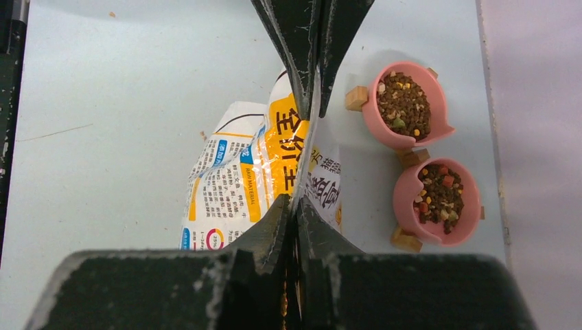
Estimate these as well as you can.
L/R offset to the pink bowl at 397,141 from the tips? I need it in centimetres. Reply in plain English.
For the fingers to line up with the pink bowl at 397,141, the hand should shift 14.5 centimetres right.

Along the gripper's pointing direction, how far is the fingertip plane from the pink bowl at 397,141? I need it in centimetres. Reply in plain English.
Ignoring sideways offset, the pink bowl at 397,141 is ahead of the fingertips along the approach axis by 20.7 centimetres.

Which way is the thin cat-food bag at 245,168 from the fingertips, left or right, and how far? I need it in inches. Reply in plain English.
The horizontal offset in the image from the tool tip to the thin cat-food bag at 245,168 is 1.3 inches left.

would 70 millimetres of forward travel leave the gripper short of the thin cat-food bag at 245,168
no

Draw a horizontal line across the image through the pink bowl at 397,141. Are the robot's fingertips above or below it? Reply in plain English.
The robot's fingertips appear below the pink bowl at 397,141 in the image.

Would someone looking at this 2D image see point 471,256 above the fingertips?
No.

